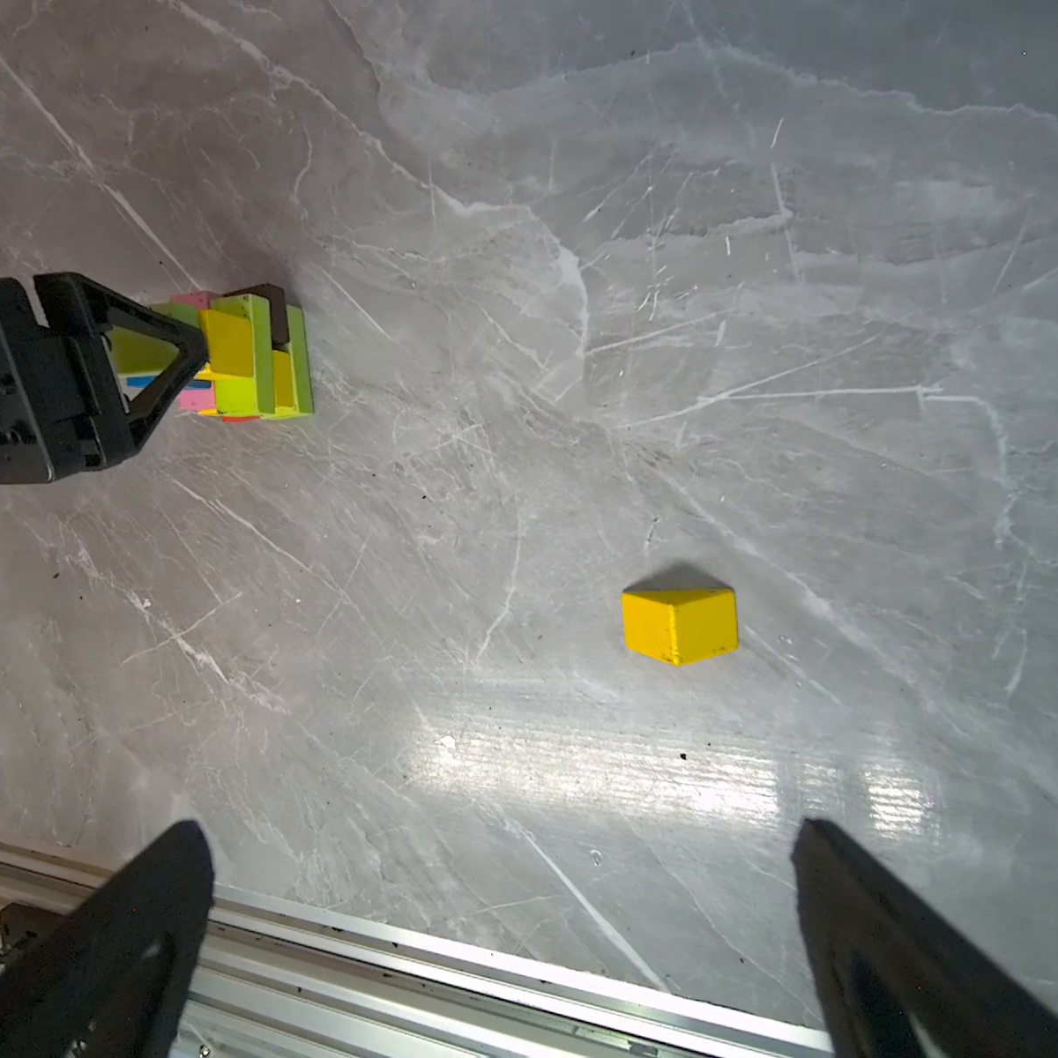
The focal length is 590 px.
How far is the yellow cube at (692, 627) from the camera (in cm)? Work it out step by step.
Actual size ~ 5.4 cm
Endpoints: (625, 629), (737, 626)
Size in pixels = sqrt((737 - 625)**2 + (629 - 626)**2) = 112 px
Distance from the camera = focal length * actual size / size in pixels = 590 * 5.4 / 112 = 28.4 cm
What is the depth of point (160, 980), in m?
0.08
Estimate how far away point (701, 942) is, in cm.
31.4
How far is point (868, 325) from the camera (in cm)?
26.2
